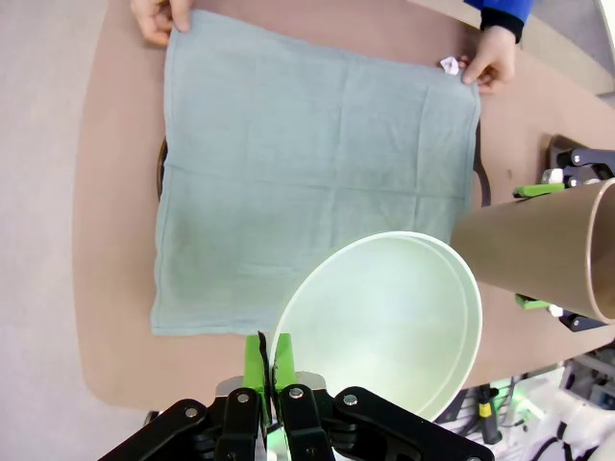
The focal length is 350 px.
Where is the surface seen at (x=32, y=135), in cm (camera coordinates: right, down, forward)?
(-93.7, -35.5, 92.5)

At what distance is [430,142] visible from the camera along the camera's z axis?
1.412 feet

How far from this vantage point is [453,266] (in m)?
0.169

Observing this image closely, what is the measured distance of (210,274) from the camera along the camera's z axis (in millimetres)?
381

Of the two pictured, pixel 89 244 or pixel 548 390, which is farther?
pixel 548 390

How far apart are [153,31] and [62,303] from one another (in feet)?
3.396

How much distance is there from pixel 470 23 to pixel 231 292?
179.8 centimetres

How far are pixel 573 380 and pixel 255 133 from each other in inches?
113.17

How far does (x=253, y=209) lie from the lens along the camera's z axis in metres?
0.391

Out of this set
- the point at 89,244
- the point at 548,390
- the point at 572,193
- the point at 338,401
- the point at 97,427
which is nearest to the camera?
the point at 338,401

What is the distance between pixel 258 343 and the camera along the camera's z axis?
0.136m

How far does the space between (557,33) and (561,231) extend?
98.76 inches

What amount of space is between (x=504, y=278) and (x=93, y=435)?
1.487 meters

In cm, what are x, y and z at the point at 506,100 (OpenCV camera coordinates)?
(33.5, -22.3, 46.6)

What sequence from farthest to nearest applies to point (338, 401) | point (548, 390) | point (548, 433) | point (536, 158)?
point (548, 390) → point (548, 433) → point (536, 158) → point (338, 401)

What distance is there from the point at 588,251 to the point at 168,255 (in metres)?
0.371

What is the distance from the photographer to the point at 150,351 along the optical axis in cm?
38.7

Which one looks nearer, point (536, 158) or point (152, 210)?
point (152, 210)

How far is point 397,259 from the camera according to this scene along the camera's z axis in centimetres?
17.4

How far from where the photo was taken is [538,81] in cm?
48.3

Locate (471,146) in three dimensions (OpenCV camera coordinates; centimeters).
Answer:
(23.7, -12.7, 43.4)

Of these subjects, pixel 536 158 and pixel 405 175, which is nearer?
pixel 405 175

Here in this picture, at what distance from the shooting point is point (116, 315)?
1.228 feet
